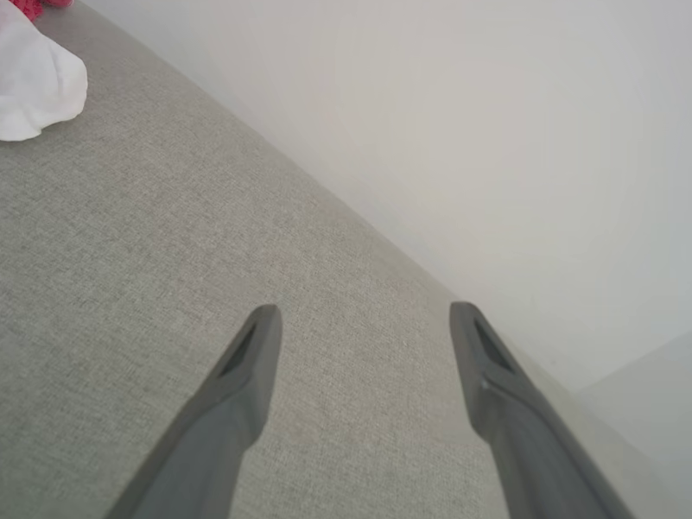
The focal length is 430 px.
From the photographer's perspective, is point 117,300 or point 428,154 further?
point 428,154

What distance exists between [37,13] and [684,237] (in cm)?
79.0

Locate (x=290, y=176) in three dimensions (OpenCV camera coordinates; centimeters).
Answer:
(-4.9, -7.4, 37.9)

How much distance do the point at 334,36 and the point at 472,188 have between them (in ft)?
0.863

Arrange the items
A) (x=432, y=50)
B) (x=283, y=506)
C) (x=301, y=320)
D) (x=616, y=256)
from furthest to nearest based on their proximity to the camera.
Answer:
(x=616, y=256)
(x=432, y=50)
(x=301, y=320)
(x=283, y=506)

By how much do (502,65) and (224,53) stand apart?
328 mm

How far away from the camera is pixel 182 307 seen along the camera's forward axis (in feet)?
0.730

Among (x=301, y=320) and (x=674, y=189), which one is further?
(x=674, y=189)

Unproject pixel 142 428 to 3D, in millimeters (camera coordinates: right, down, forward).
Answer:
(-83, 70, 180)

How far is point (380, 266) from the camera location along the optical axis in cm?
37.2

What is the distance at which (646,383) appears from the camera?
76.3cm

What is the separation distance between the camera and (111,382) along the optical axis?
0.183m

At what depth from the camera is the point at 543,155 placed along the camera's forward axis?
53.3 centimetres

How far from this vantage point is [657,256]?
0.606m

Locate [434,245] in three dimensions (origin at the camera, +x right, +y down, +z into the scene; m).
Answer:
(0.135, -0.021, 0.632)

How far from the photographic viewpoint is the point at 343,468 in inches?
8.75

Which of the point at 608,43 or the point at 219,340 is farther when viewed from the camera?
the point at 608,43

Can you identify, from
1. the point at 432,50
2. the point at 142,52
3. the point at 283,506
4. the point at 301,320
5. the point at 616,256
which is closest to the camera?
the point at 283,506

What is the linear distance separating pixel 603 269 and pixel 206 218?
60.3 centimetres

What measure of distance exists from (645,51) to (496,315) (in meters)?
0.432

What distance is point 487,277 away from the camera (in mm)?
660

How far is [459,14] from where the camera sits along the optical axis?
44.6cm

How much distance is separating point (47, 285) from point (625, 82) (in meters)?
0.584
